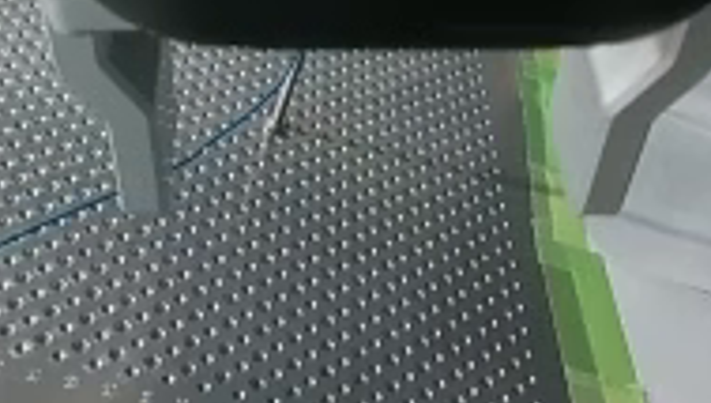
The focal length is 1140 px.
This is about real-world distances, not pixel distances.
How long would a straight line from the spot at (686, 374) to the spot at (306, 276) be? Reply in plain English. Looks like 25.9 centimeters.
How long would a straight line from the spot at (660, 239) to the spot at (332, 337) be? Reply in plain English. Looks like 31.3 centimeters.
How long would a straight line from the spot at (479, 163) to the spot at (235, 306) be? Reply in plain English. Looks like 26.5 centimeters.
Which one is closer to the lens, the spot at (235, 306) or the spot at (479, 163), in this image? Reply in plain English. The spot at (235, 306), I think.
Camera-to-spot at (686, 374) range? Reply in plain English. That's 76.6 centimeters.
